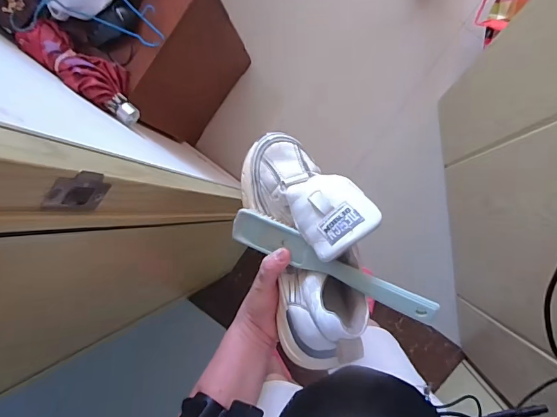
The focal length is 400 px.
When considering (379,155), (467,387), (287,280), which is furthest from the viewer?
(379,155)

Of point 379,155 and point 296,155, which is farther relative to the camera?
point 379,155

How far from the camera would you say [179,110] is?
1184mm

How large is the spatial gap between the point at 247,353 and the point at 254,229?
13.9cm

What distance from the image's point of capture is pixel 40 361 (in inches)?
20.41

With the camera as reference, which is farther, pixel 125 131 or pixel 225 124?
pixel 225 124

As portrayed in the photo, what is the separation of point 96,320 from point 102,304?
26mm

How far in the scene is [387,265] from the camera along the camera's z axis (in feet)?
4.305

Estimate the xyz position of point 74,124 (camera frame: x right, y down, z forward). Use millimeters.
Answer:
(-328, -131, 667)

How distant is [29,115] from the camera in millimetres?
592

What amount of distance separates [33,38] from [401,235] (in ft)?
3.547

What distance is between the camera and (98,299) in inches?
24.22

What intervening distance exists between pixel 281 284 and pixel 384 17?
1.150m

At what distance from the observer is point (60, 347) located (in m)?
0.553

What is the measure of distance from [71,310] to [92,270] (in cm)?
6.5

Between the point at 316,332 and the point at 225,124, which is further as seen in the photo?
the point at 225,124

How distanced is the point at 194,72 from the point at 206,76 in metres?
0.046

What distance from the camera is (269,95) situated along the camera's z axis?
5.120 ft

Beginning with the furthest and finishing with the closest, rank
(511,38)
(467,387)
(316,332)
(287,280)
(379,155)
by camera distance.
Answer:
1. (379,155)
2. (467,387)
3. (511,38)
4. (287,280)
5. (316,332)

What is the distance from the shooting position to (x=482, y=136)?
0.874m

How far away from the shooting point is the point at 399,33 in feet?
4.157

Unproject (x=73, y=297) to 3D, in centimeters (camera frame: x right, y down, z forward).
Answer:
(-29.6, 13.1, 57.5)

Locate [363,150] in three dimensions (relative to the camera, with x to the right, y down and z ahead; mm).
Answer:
(292, -190, 1365)
